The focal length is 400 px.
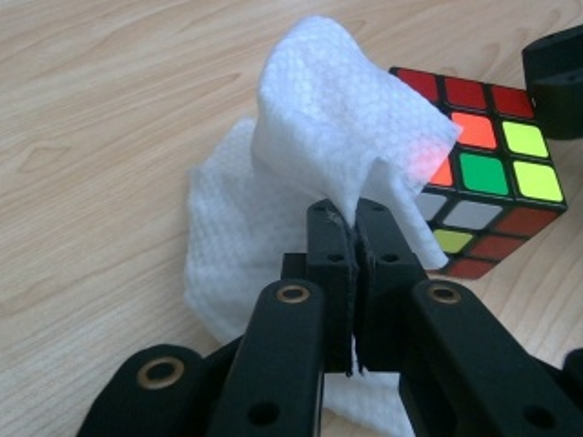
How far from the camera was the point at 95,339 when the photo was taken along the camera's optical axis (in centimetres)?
13.9

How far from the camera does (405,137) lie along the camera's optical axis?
104mm

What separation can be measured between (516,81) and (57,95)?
0.849ft

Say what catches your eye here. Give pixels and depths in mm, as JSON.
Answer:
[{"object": "white wipe", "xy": [332, 137], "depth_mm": 92}, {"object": "colourful cube", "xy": [487, 173], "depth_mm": 121}]

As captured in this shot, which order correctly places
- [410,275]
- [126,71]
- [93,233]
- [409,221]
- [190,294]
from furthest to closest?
[126,71]
[93,233]
[190,294]
[409,221]
[410,275]

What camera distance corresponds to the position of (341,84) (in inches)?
4.10

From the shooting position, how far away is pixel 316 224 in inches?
3.50

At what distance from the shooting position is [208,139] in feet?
0.622

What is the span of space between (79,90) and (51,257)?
9.0cm

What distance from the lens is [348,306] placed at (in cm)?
7.6

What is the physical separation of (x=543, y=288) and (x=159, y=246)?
164 mm

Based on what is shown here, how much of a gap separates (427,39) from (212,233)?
7.94 inches

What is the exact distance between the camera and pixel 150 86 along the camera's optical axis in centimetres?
20.3

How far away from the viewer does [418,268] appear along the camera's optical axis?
0.074 metres

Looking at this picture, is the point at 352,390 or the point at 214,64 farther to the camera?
the point at 214,64

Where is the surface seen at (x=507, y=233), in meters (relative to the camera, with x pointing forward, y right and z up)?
(0.132, 0.074, -0.005)

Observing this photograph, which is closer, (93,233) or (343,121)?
(343,121)

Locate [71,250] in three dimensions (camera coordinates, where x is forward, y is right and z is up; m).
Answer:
(0.155, -0.084, -0.012)
